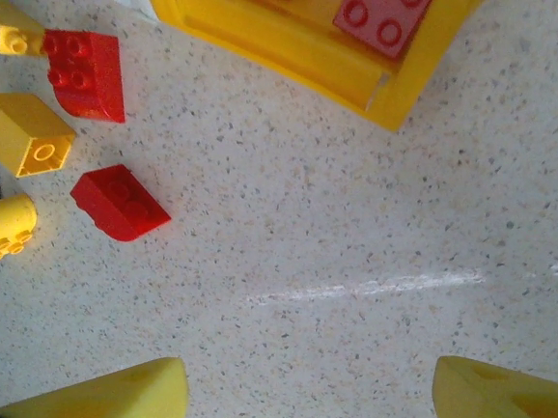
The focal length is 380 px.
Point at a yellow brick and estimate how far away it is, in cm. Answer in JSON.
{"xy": [33, 140], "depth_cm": 21.6}
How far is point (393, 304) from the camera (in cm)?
21.9
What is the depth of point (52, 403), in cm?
6.8
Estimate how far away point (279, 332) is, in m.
0.249
